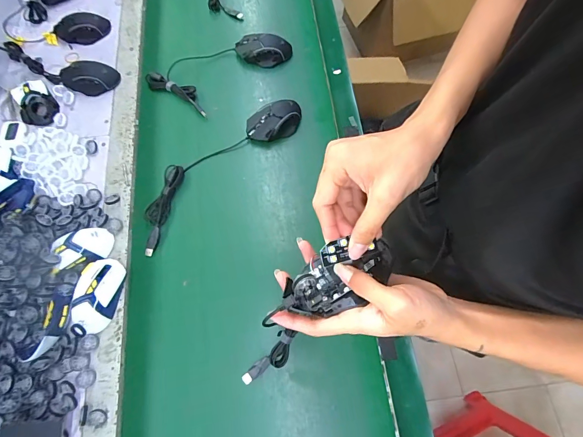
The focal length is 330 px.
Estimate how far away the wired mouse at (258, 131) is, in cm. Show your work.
Endpoints: (145, 246), (301, 111)
True size ~ 38.7 cm
Apparent size = sqrt((301 - 145)**2 + (246 - 111)**2) = 206 px
Depth = focal length * true size / apparent size = 330 * 38.7 / 206 = 62.0 cm
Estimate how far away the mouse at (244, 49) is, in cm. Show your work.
Endpoints: (158, 91), (276, 34)
True size ~ 27.9 cm
Apparent size = sqrt((276 - 158)**2 + (91 - 34)**2) = 131 px
Depth = focal length * true size / apparent size = 330 * 27.9 / 131 = 70.3 cm
